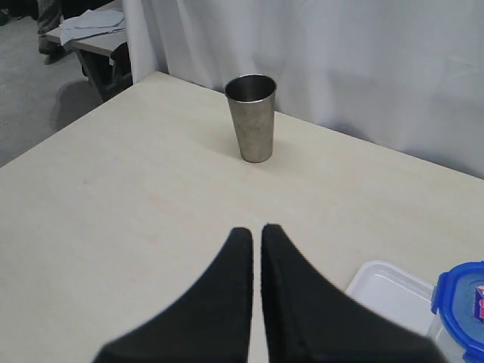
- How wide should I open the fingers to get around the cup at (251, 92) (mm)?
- 74 millimetres
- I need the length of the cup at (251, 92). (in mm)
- 160 millimetres
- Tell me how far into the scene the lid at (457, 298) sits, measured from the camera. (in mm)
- 308 millimetres
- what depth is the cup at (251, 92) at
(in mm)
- 693 millimetres
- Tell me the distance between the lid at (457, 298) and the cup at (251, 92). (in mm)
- 483 millimetres
